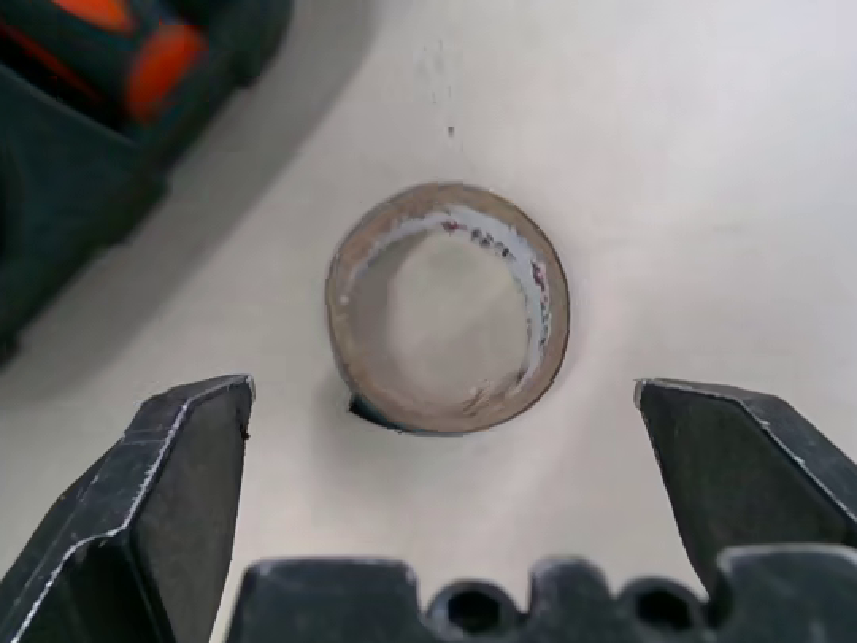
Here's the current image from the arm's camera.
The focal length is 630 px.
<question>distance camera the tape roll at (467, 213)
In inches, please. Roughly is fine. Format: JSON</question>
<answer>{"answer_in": 5}</answer>
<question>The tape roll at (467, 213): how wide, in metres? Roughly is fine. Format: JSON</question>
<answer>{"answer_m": 0.05}</answer>
